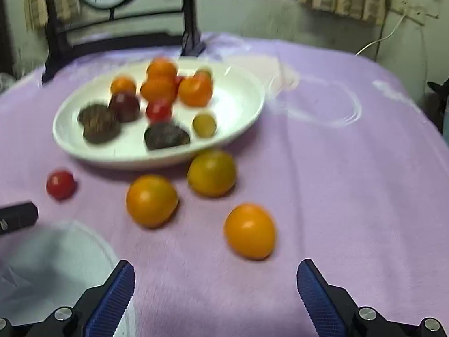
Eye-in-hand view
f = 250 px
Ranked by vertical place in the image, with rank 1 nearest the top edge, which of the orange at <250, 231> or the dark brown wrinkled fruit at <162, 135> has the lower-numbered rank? the dark brown wrinkled fruit
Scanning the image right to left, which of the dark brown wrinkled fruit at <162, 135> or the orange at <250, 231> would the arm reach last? the dark brown wrinkled fruit
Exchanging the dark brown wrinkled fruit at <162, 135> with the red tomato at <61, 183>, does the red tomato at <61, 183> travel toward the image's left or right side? right
